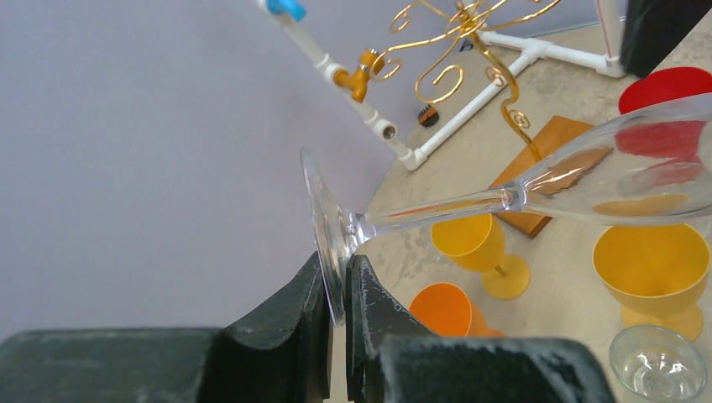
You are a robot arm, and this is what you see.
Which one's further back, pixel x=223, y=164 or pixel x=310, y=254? pixel x=310, y=254
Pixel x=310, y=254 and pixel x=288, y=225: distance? 3.4 inches
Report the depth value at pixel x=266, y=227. 27.5 inches
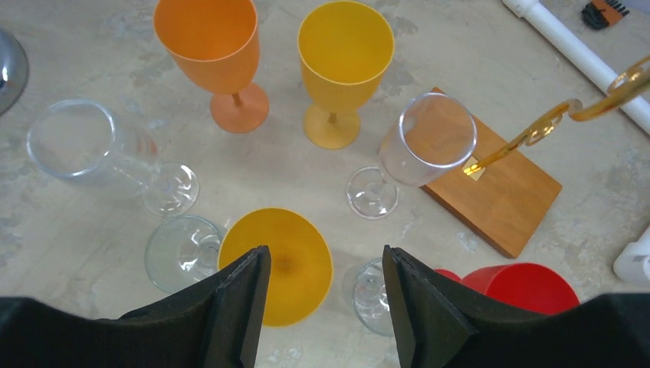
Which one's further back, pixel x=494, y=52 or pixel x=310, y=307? pixel x=494, y=52
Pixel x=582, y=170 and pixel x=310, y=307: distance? 17.3 inches
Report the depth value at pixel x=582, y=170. 18.0 inches
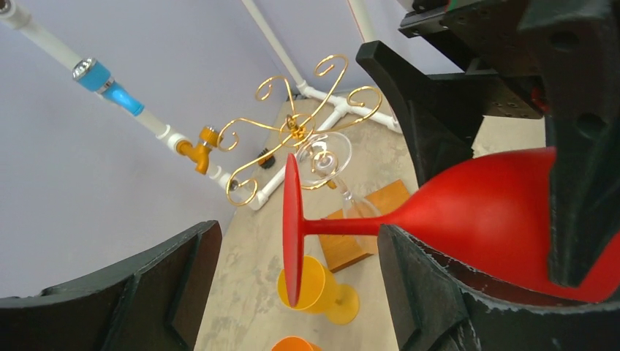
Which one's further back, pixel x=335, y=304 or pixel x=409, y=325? pixel x=335, y=304
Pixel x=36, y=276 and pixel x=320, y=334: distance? 19.3 inches
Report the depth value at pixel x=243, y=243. 31.0 inches
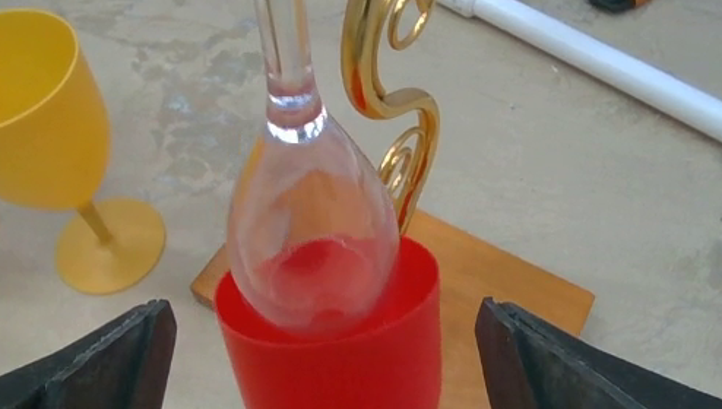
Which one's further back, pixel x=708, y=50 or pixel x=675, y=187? pixel x=708, y=50
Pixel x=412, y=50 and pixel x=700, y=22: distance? 9.6 inches
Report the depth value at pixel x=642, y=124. 18.7 inches
